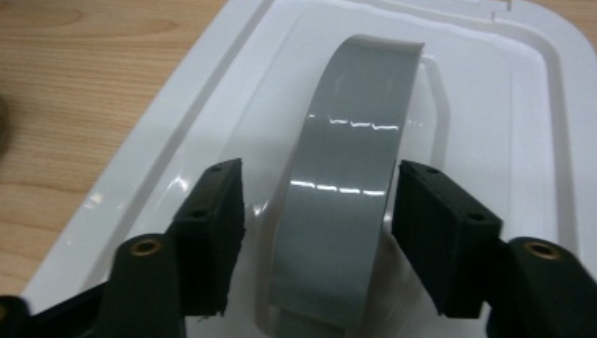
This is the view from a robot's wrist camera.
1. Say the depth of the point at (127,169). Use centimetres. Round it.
12cm or so.
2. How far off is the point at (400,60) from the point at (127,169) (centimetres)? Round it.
Around 10cm.
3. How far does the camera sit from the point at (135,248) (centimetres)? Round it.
Close to 6cm.
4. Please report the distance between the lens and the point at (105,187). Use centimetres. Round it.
Its depth is about 12cm.
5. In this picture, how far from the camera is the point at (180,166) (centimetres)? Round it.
13cm or so.
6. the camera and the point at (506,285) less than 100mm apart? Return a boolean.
True
